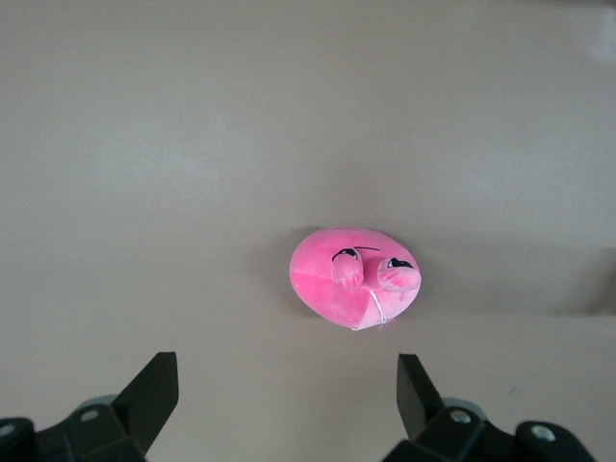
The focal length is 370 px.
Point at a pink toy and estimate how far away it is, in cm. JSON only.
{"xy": [353, 274], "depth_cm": 45.1}
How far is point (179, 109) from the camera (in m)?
0.598
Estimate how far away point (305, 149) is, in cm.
60.9
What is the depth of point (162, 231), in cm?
61.8
